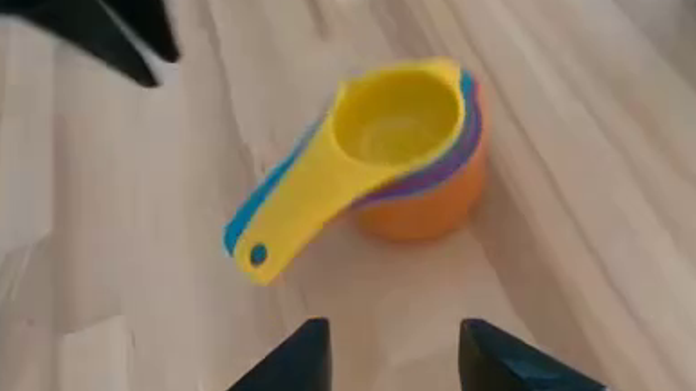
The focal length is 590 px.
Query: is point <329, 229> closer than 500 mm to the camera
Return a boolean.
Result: true
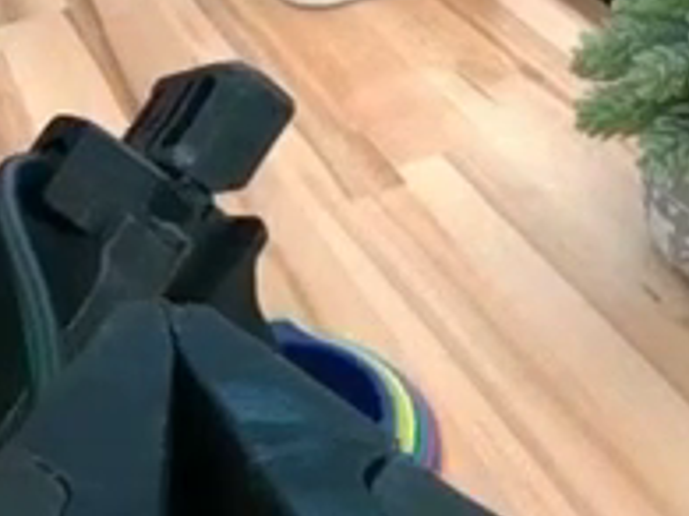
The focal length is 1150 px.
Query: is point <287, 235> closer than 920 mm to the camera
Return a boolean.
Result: true
